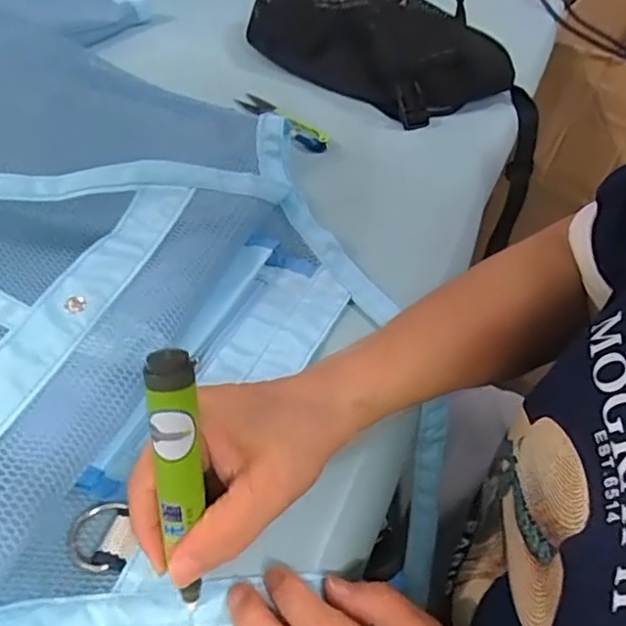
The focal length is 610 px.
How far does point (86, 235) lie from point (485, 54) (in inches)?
15.64

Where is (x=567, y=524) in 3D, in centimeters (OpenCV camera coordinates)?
(10.4, 8.6, 24.9)

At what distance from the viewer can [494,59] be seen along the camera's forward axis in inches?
22.40

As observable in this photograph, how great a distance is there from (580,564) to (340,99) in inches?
18.24

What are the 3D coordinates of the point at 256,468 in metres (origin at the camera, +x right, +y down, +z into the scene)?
(-0.024, 0.065, 0.258)

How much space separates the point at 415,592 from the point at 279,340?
0.200m

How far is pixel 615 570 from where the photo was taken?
22.0cm

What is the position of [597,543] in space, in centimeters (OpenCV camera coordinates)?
(11.0, 8.9, 23.6)

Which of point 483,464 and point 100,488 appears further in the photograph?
point 483,464

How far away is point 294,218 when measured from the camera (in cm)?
45.6

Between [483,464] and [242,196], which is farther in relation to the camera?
[483,464]

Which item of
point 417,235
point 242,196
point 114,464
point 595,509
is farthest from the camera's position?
point 417,235

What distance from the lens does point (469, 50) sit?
1.871ft

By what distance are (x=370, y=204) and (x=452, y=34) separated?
229 millimetres

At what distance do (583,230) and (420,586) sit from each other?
259 mm

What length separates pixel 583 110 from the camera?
0.849 m

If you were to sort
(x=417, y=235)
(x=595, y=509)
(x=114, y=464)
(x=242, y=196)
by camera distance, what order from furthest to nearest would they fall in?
(x=417, y=235)
(x=242, y=196)
(x=114, y=464)
(x=595, y=509)

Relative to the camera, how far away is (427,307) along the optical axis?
0.335m

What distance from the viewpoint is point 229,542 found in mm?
247

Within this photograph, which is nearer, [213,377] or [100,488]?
[100,488]

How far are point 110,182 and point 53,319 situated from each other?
10.8 cm

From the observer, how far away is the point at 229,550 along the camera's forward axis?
0.810 ft

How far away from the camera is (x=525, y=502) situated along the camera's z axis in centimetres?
28.7
